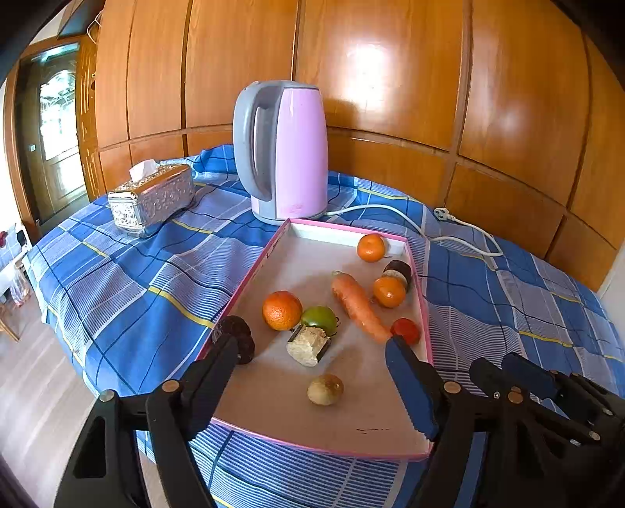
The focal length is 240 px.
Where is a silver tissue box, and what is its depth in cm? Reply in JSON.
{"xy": [152, 199], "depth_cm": 36.0}
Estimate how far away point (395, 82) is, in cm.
37.1
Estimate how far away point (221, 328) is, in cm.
18.1
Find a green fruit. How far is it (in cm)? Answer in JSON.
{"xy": [319, 319], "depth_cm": 21.1}
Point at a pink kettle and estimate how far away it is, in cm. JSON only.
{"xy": [285, 149], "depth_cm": 32.4}
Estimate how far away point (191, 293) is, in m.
0.264
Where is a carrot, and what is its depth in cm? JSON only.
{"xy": [358, 307], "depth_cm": 23.5}
